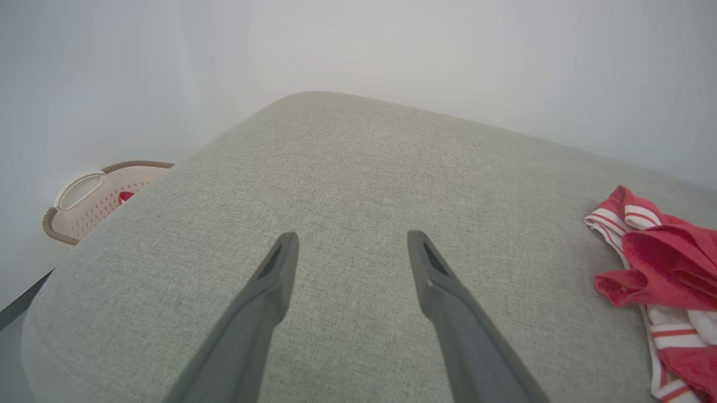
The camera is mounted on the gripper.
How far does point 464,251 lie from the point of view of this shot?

22.6 cm.

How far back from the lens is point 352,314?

18.7 cm.

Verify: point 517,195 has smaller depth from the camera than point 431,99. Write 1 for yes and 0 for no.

1

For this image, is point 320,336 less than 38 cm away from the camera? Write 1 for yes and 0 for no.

1

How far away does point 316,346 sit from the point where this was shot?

17.4 cm.

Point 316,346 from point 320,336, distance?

0.6 cm.

